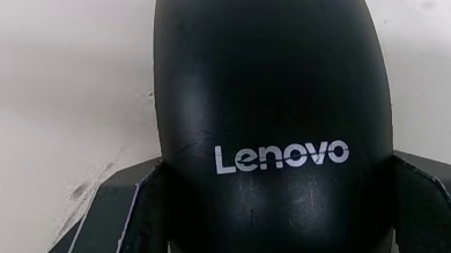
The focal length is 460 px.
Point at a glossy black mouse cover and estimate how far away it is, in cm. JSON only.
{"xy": [271, 81], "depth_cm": 8.9}
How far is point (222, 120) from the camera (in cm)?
8.8
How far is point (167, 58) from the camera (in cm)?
10.2
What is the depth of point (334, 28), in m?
0.098
